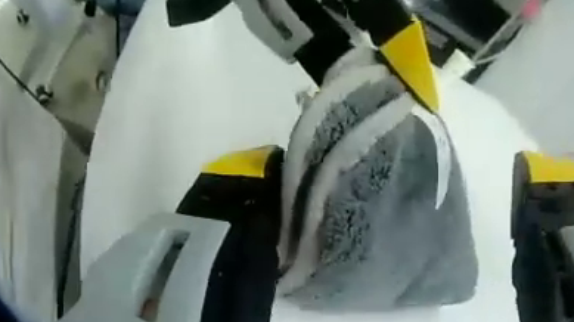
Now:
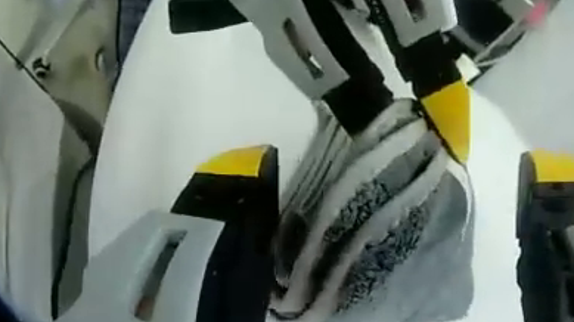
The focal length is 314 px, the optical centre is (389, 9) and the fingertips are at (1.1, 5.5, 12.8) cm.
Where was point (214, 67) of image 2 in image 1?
[209, 64]
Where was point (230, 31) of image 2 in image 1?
[219, 20]
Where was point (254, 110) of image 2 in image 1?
[250, 109]
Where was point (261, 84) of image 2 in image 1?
[255, 84]
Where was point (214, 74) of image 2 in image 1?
[209, 72]
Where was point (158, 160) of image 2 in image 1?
[158, 160]
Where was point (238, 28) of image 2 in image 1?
[225, 15]
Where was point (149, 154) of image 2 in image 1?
[148, 153]
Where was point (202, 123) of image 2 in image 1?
[201, 123]
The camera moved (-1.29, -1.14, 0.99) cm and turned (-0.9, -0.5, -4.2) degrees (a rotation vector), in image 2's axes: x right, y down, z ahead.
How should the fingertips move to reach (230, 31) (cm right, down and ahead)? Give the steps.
In image 1: (219, 20)
Lens distortion: too large to triangulate
Depth ≈ 30.5 cm
Right of the camera ≈ -17.0 cm
Down from the camera ≈ 2.4 cm
From the fingertips = (right, down, depth) - fingertips = (-17.0, 2.4, 30.5) - (1.1, 5.5, 12.8) = (-18.1, -3.1, 17.7) cm
If I closed now, would that point be between the fingertips? no
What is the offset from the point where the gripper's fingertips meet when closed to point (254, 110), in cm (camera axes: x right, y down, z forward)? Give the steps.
In image 1: (250, 109)
Lens distortion: noticeable, but triangulation still works here
Corrected for the turn = (250, 109) rotated by (0.9, 0.5, 4.2) degrees = (247, 93)
Shift in y = 93 - 110 = -17 px
Pixels from centre = 93 - 9 = 84 px
Depth = (focal length · move down - pixels from centre · move ahead) / shift = (314 · (-1.14) - 84 · 0.99) / (-17) = (-357.96 - 83.16) / (-17) = -441.12 / (-17) = 25.9 cm
Right of the camera ≈ -12.4 cm
Down from the camera ≈ 9.3 cm
From the fingertips = (right, down, depth) - fingertips = (-12.4, 9.3, 25.9) - (1.1, 5.5, 12.8) = (-13.5, 3.8, 13.1) cm
If I closed now, would that point be between the fingertips? no
